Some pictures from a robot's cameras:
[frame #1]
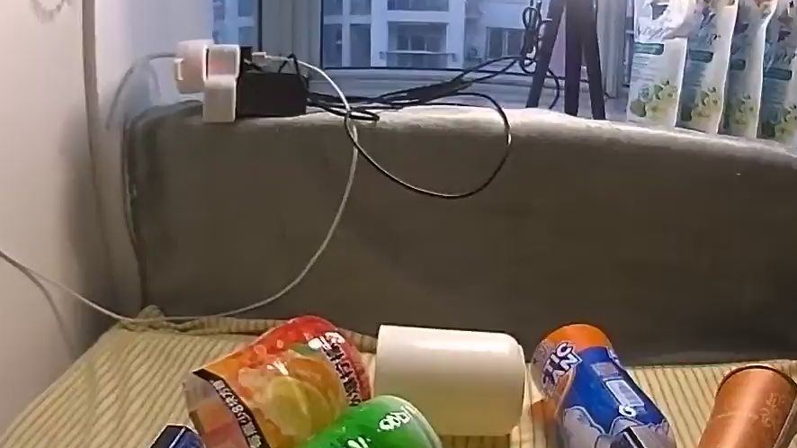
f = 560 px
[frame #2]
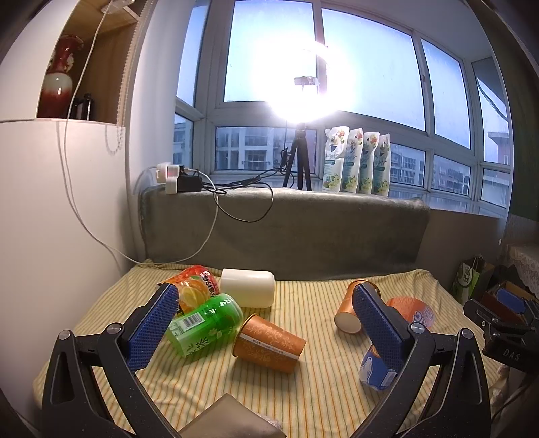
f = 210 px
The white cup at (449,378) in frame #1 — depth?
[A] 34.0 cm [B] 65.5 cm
A
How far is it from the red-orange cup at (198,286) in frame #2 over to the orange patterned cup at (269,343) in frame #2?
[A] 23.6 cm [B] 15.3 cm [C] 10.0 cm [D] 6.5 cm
B
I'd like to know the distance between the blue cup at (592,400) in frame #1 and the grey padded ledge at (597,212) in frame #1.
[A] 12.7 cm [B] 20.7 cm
B
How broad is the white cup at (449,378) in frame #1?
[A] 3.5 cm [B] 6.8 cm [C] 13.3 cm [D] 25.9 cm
B
